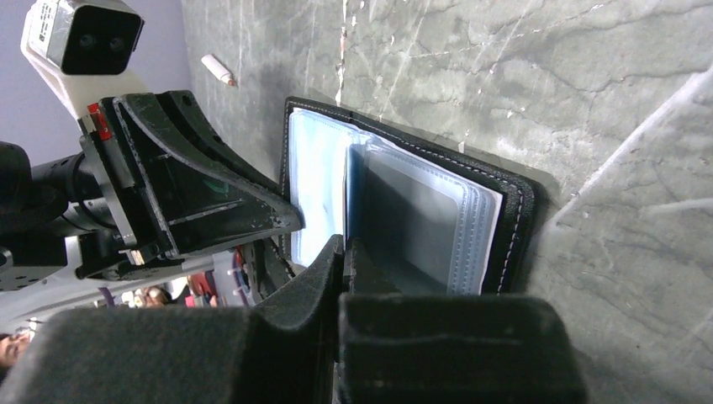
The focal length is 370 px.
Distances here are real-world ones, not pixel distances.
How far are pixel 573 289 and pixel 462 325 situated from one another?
8.0cm

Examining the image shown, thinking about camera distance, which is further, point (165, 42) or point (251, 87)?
point (165, 42)

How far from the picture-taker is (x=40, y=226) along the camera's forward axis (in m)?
0.25

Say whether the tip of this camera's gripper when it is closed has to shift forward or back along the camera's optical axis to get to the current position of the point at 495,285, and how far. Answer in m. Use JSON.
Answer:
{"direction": "back", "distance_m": 0.039}

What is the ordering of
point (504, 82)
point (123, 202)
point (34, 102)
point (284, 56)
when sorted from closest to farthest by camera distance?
point (504, 82)
point (123, 202)
point (284, 56)
point (34, 102)

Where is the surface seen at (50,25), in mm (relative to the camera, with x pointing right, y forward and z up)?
(-165, 191, 92)

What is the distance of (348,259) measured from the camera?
11.9 cm

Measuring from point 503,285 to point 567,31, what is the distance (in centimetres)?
7.0

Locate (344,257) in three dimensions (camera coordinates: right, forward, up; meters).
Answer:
(-0.006, 0.123, -0.019)

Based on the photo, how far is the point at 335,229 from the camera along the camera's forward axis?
19.0 cm

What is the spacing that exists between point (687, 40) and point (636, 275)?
0.05 metres

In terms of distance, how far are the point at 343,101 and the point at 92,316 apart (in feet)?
0.53

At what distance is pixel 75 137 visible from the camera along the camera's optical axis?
558 mm

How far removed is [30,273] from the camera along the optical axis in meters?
0.27

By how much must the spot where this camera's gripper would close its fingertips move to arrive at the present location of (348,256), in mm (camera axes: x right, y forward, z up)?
(1, -26, 0)

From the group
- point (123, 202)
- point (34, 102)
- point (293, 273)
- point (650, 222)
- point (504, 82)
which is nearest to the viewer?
point (650, 222)

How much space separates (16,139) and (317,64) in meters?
0.58

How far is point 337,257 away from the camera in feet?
0.38

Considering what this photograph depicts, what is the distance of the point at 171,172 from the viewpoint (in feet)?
0.73

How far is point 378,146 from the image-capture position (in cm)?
14.7

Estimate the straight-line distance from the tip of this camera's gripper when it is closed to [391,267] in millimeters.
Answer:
21

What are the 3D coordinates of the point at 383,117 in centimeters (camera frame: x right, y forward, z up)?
(0.9, 15.4, 3.5)

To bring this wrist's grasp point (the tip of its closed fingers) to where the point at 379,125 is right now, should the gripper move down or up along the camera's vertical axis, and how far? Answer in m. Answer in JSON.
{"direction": "up", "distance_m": 0.050}

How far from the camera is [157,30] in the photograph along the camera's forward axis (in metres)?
0.55

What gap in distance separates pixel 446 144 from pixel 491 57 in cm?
3.2

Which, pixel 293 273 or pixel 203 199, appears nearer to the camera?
pixel 203 199

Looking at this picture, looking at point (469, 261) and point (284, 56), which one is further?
point (284, 56)
